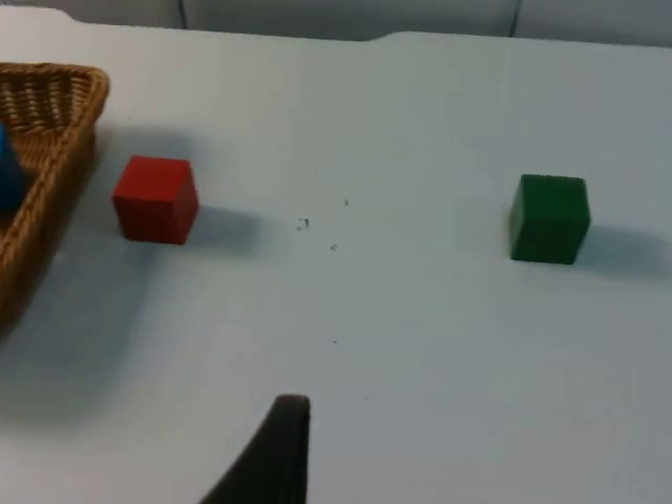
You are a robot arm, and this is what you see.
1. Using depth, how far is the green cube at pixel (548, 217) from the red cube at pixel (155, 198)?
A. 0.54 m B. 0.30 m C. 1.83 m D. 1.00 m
B.
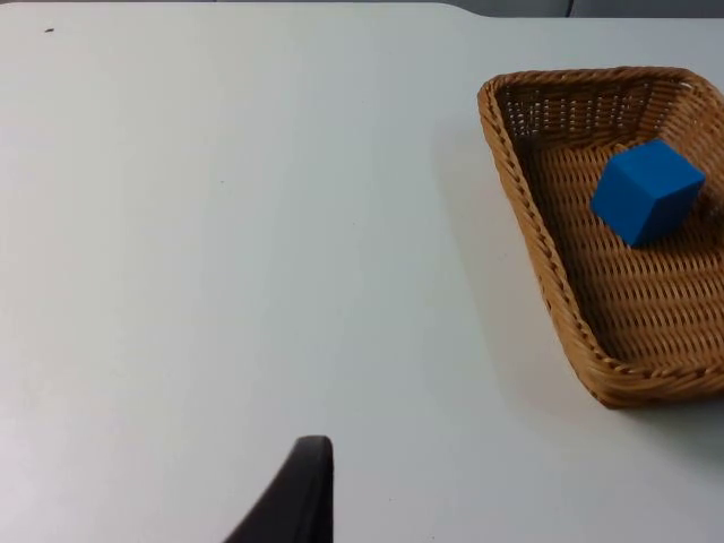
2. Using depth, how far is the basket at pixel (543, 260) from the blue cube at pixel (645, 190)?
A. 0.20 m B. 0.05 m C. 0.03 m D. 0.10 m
D.
